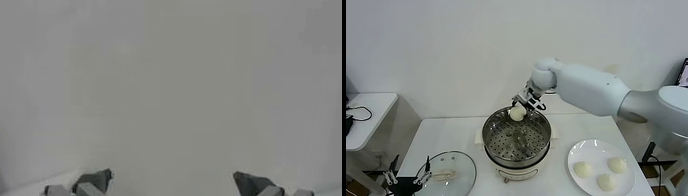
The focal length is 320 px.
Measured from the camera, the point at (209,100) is 0.682 metres away.
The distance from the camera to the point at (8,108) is 0.754 metres.
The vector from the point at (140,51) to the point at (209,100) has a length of 0.186 metres.
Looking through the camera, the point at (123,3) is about 0.682 metres away.
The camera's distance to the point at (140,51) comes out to 0.690 metres.
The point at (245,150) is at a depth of 0.685 metres.
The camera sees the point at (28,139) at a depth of 0.757 metres.
